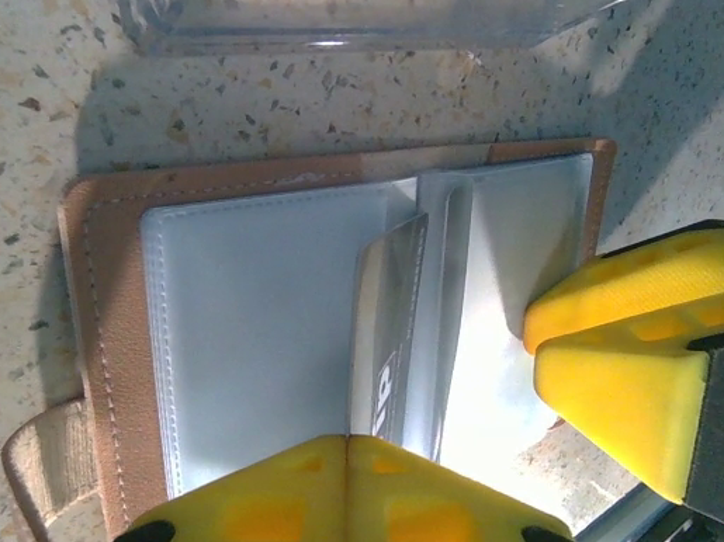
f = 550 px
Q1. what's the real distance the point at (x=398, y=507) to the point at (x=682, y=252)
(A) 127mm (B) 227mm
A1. A

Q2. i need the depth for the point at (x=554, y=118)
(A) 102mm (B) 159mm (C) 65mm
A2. B

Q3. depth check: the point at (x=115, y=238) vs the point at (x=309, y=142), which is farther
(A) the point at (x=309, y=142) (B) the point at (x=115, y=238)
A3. A

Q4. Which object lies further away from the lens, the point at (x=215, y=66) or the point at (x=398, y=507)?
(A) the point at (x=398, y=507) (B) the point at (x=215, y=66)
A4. B

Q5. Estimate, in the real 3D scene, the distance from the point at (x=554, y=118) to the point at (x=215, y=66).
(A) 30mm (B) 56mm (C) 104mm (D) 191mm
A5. C

